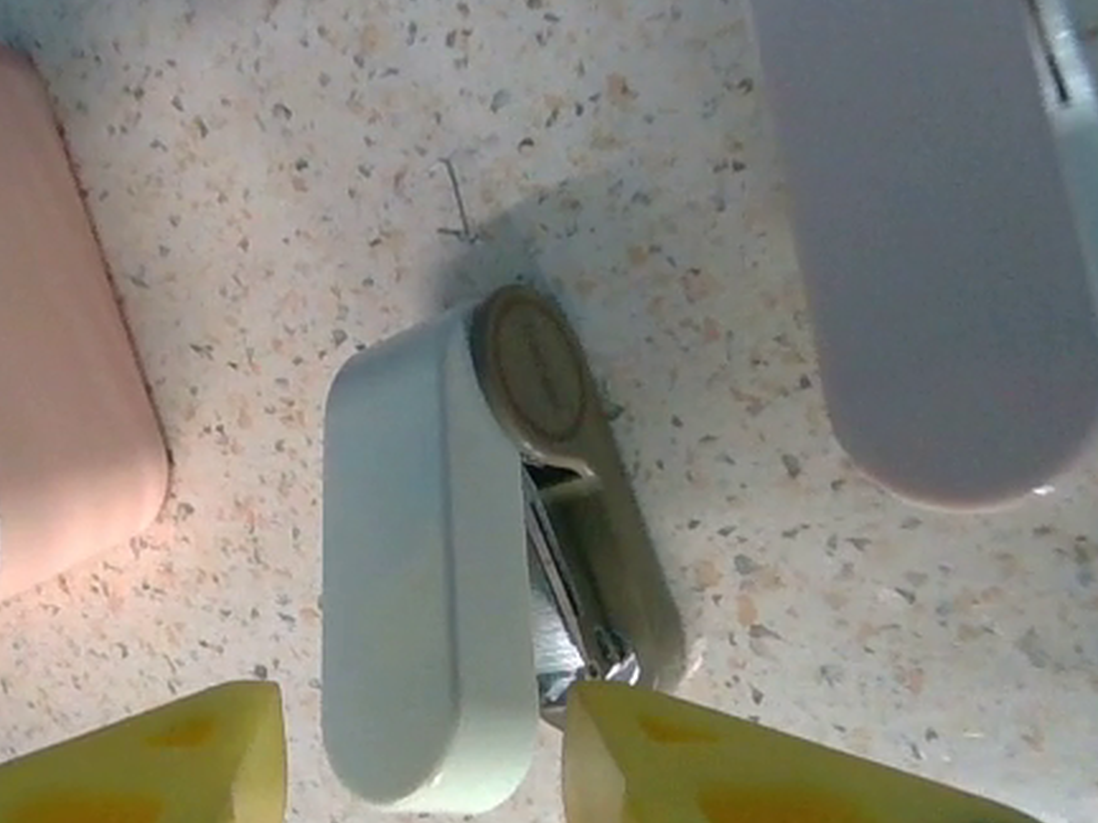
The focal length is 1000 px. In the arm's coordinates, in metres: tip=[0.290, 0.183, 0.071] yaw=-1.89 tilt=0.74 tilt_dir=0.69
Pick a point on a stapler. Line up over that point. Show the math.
Stapler: at (418, 593)
Going straight down, the gripper lands at: (666, 582)
Gap right in the picture ≈ -0.015 m
Gap up in the picture ≈ 0.006 m
Picture right, in the arm's axes = (cos(yaw), sin(yaw)) = (cos(-1.89), sin(-1.89)) = (-0.314, -0.949)
Picture up, in the arm's axes = (-sin(yaw), cos(yaw)) = (0.949, -0.314)
Move = gap right × picture right + gap up × picture up = -0.015 × (-0.314, -0.949) + 0.006 × (0.949, -0.314) = (0.010, 0.012) m
Goal = tip + move = (0.290, 0.183) + (0.010, 0.012) = (0.300, 0.195) m
Length of the move = √(0.010² + 0.012²) = 0.016 m
Lined up before the move (within 0.02 m)? 0.016 < 0.02, so yes
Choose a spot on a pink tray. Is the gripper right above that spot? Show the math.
Pink tray: at (62, 288)
Going straight down, the gripper lands at: (666, 582)
Gap right in the picture ≈ -0.124 m
Gap up in the picture ≈ 0.040 m
Picture right, in the arm's axes = (cos(yaw), sin(yaw)) = (cos(-1.89), sin(-1.89)) = (-0.314, -0.949)
Picture up, in the arm's axes = (-sin(yaw), cos(yaw)) = (0.949, -0.314)
Move = gap right × picture right + gap up × picture up = -0.124 × (-0.314, -0.949) + 0.040 × (0.949, -0.314) = (0.077, 0.105) m
Goal = tip + move = (0.290, 0.183) + (0.077, 0.105) = (0.367, 0.288) m
Length of the move = √(0.077² + 0.105²) = 0.130 m
Lined up (within 0.02 m)? 0.130 ≥ 0.02, so no
